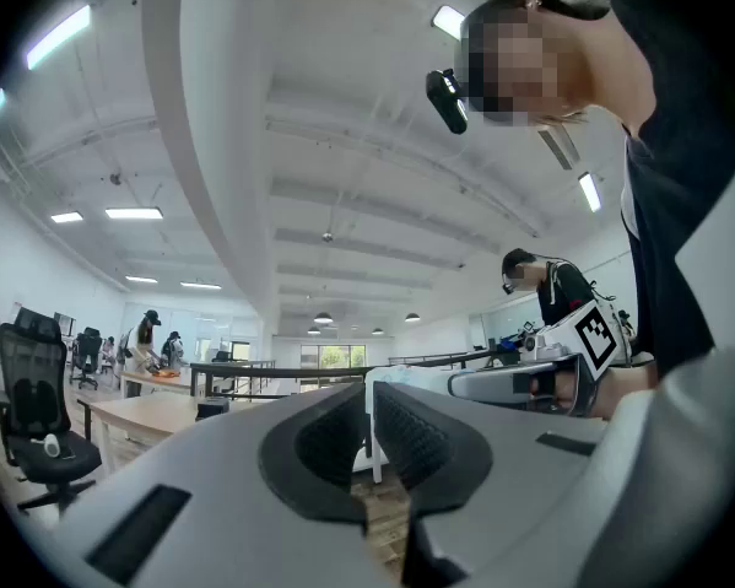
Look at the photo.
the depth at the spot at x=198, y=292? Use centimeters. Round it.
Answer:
509 cm
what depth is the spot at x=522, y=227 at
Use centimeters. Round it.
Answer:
330 cm
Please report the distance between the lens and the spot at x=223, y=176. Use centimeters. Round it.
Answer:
116 cm
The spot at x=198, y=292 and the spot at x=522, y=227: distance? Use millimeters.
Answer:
9592 mm
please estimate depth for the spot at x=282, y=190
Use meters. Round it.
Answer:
2.65 m
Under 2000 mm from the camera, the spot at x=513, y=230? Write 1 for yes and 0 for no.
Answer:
0
